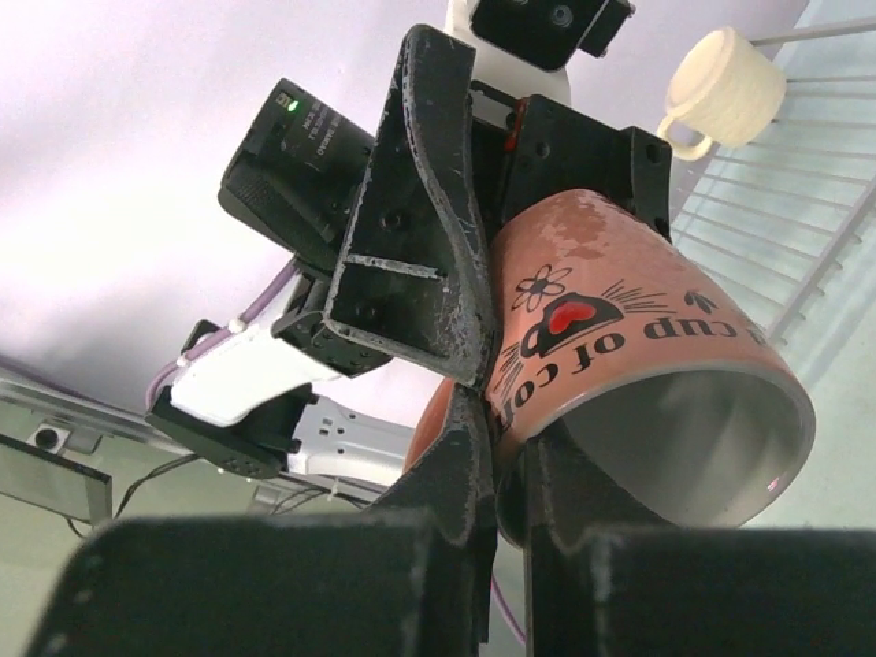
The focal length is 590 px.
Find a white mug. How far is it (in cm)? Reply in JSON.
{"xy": [726, 88], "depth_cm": 58.0}
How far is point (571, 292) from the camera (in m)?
0.125
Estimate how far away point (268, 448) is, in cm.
50.0
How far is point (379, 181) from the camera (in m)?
0.182
